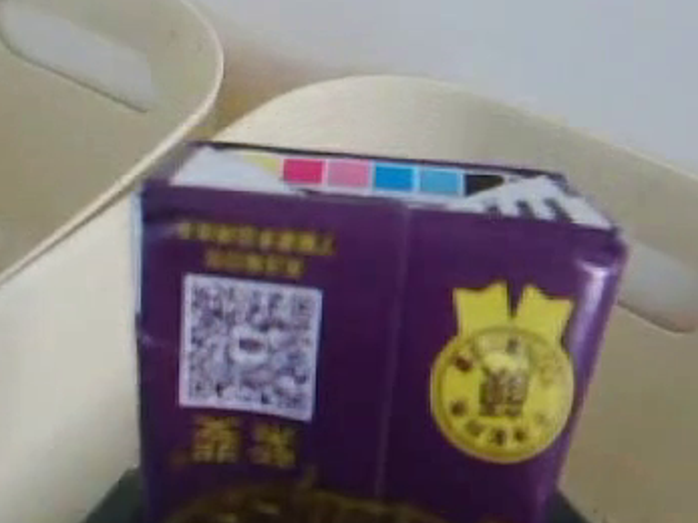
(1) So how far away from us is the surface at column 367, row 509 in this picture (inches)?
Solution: approximately 3.5 in
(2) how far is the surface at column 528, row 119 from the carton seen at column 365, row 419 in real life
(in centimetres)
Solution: approximately 21.4 cm
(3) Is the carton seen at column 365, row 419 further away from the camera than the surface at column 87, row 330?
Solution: no
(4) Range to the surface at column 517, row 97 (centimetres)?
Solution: approximately 29.0 cm
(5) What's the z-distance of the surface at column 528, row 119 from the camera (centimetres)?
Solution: approximately 28.6 cm
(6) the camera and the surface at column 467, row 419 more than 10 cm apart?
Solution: no
